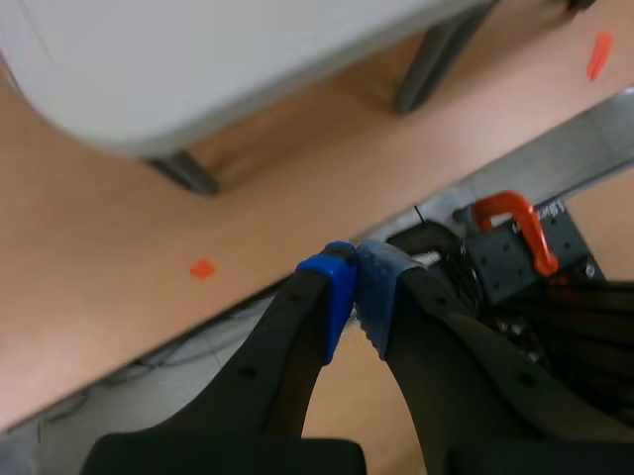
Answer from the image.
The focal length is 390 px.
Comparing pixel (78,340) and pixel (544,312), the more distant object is pixel (78,340).
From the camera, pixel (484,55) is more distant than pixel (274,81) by 22.2 cm.
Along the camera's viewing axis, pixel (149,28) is 19.4 cm out.
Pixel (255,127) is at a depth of 41.6 cm.
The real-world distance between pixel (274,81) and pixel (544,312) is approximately 29.7 cm.
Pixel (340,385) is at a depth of 40.0 cm.
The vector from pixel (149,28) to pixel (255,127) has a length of 22.3 cm.
